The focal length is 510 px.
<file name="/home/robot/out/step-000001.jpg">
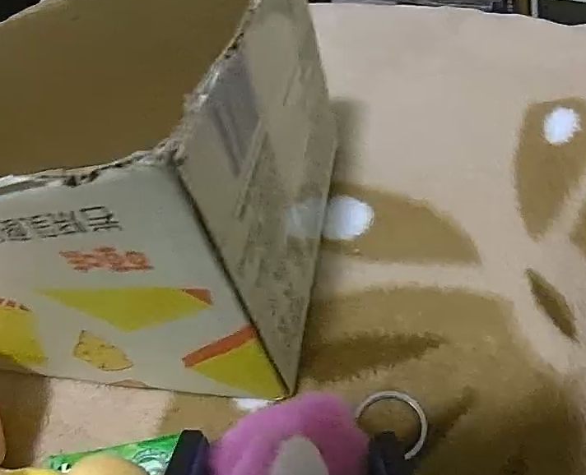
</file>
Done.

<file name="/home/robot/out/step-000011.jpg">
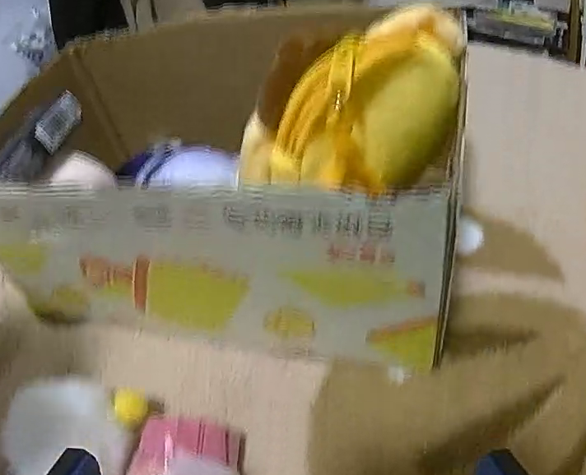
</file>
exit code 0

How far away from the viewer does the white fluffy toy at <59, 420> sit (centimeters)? 19.7 centimeters
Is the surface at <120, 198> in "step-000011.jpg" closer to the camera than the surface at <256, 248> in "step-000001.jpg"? nope
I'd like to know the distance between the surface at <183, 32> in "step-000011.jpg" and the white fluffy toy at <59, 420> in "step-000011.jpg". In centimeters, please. 22.0 centimeters
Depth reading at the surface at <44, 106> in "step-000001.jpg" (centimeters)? 26.2 centimeters
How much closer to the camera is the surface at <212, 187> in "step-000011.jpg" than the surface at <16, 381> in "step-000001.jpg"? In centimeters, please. 4.3 centimeters
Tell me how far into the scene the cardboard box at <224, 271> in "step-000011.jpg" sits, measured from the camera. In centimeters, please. 19.8 centimeters
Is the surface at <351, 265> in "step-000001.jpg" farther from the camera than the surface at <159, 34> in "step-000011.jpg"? nope
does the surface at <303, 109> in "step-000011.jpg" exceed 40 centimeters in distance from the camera nope
